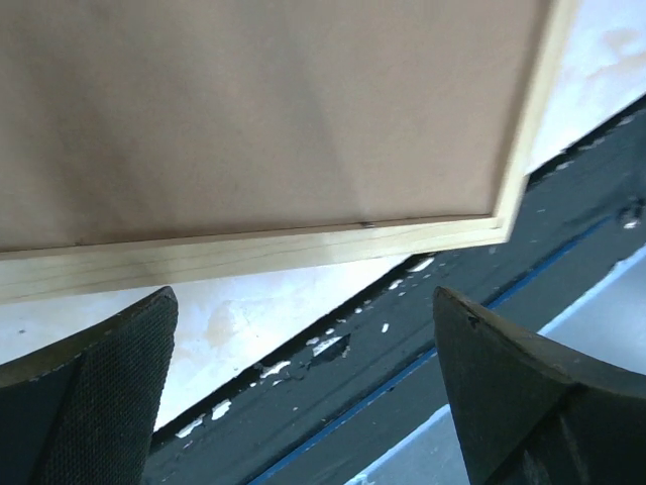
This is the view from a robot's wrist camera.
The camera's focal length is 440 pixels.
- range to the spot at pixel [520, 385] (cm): 8.9
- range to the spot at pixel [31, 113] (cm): 12.4
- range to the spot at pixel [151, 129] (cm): 14.1
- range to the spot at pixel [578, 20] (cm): 21.7
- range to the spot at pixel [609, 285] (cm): 33.3
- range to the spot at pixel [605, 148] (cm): 26.6
